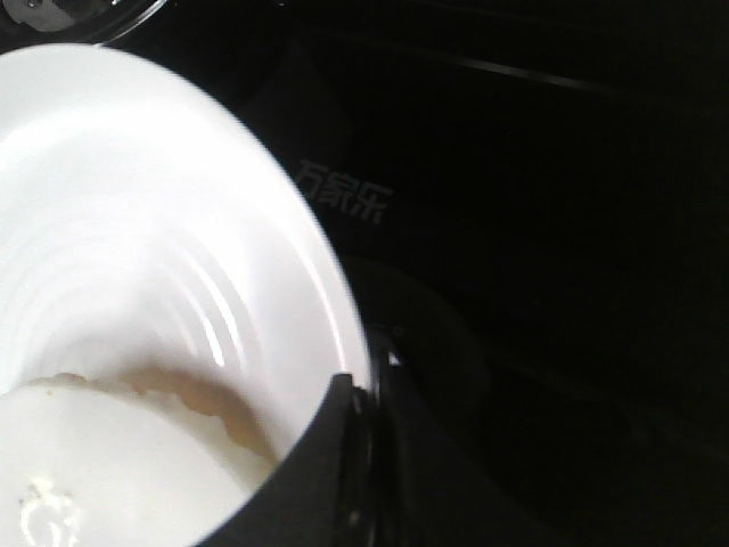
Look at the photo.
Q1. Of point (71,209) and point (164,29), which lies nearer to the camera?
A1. point (71,209)

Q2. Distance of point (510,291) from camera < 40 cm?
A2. yes

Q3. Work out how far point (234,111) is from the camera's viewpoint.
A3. 26.5 cm

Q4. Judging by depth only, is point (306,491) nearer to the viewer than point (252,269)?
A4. yes

